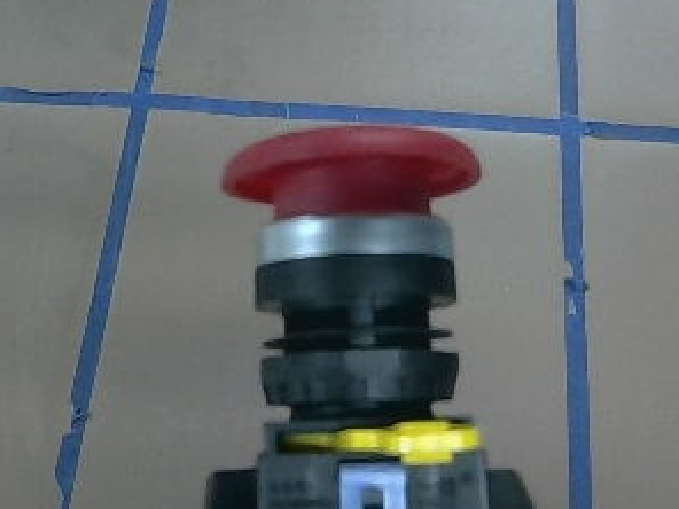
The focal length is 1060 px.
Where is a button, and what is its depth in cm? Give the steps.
Position in the image: (352, 173)
Opposite edges: (223, 175), (480, 167)
Apparent size = √((480 − 223)² + (175 − 167)²) = 257 px
Physical size ≈ 3.6 cm
Distance from the camera = focal length × physical size ÷ apparent size = 1060 × 3.6 ÷ 257 = 14.8 cm
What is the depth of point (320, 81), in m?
0.606
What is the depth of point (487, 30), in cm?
61.7
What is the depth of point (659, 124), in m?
0.579
